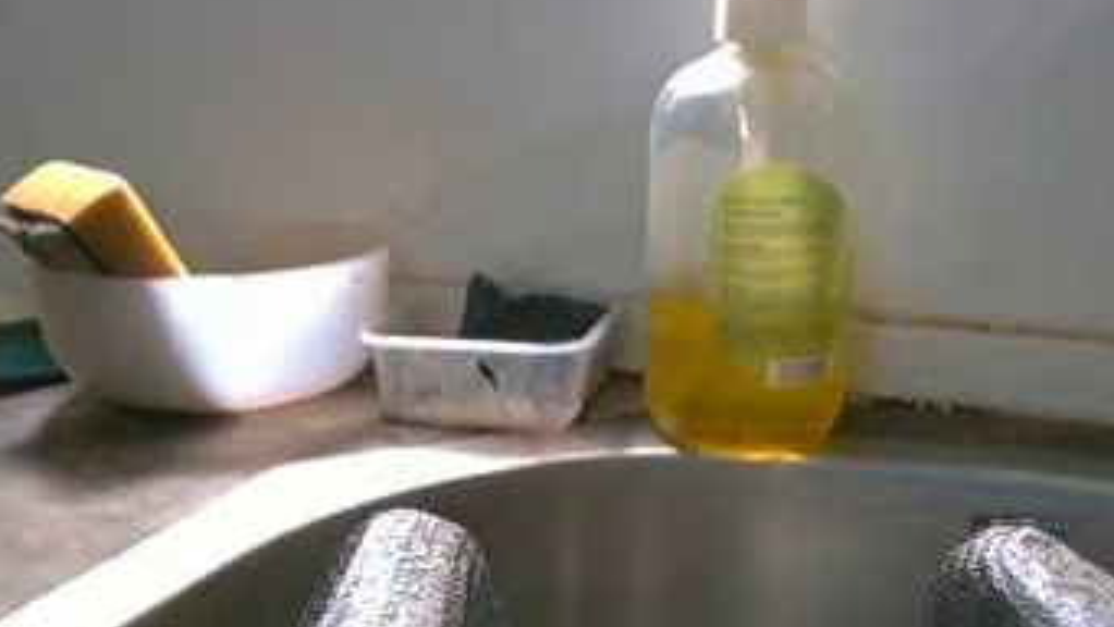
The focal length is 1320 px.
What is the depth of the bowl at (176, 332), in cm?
47.9
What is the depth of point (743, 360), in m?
0.43
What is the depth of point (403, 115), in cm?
52.5
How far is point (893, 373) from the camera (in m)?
0.48
